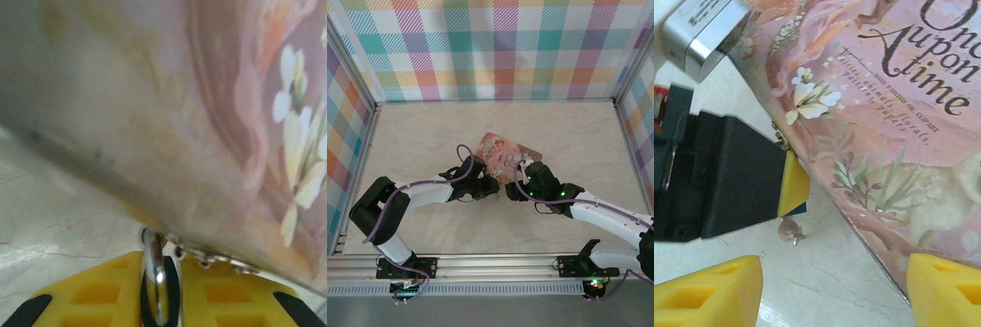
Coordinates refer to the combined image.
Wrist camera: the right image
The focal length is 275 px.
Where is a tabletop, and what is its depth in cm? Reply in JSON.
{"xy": [840, 228], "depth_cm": 21.3}
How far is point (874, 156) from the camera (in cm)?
13.1
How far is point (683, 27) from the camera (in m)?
0.13
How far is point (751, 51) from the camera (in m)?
0.18
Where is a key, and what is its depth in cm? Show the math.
Location: (791, 230)
Opposite edges: (781, 222), (798, 240)
Span in the image = √((798 − 781)² + (240 − 222)²) = 25 px
Actual span ≈ 2.1 cm
Depth = focal length × actual span / span in the image = 275 × 2.1 / 25 = 23.1 cm
